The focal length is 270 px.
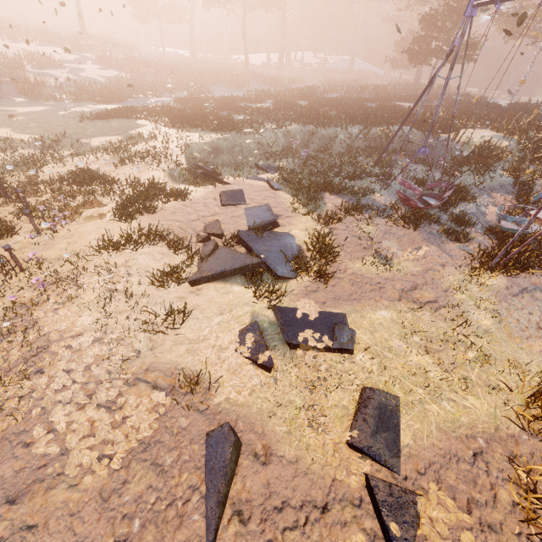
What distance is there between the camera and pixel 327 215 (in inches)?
383

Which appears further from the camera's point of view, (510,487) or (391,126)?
(391,126)

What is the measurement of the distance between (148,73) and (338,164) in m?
39.0

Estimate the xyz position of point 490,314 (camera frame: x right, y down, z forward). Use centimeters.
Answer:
(516, 102, 636)

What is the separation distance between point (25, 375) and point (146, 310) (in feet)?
7.20

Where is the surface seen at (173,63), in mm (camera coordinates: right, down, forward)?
(-17291, -36603, 47906)

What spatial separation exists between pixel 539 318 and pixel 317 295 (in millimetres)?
5359

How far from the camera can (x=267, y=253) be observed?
25.4 feet

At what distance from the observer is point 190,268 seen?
7543 millimetres

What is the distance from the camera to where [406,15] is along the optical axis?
5466 cm

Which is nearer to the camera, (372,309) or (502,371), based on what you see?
(502,371)

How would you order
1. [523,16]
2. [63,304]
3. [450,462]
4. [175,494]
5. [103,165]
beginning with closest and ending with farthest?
[175,494]
[450,462]
[63,304]
[523,16]
[103,165]

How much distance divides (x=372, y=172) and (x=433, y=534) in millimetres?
13678

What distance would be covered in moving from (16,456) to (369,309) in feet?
21.5

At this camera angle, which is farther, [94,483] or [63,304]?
[63,304]

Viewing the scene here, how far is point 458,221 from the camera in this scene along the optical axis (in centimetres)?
1020

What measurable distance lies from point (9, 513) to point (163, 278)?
15.4 ft

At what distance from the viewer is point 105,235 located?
8.12 meters

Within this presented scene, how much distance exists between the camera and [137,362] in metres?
5.09

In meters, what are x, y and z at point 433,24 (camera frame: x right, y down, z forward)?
(15.39, -23.35, 25.72)

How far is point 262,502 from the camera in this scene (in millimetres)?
3553

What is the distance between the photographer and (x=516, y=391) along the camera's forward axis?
189 inches

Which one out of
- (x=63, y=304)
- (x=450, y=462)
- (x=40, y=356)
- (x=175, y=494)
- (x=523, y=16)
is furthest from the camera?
(x=523, y=16)
